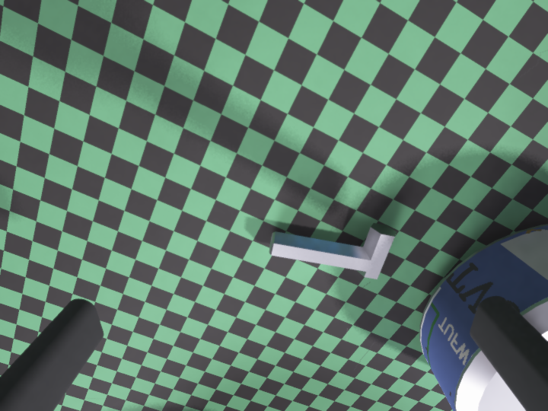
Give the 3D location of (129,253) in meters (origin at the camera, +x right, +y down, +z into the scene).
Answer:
(-0.053, 0.018, 0.111)

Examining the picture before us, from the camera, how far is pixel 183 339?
12.8 centimetres

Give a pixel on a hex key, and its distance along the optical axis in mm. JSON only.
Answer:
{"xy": [337, 252], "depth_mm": 102}

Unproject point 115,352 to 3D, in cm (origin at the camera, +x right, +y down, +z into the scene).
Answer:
(-7.0, 6.5, 13.2)

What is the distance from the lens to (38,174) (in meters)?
0.099

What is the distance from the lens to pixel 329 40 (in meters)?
0.083

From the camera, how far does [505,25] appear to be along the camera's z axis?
0.266 feet

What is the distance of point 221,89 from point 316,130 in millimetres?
31

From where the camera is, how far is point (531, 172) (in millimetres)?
97

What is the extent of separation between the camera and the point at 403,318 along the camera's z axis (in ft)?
0.402

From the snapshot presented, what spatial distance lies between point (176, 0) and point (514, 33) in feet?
0.300

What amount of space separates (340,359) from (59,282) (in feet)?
0.394

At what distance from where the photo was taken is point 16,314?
0.405 feet

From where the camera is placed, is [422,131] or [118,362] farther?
[118,362]

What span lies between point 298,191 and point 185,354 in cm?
9.0

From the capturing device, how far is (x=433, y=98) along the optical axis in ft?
0.291

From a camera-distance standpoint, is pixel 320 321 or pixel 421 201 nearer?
pixel 421 201
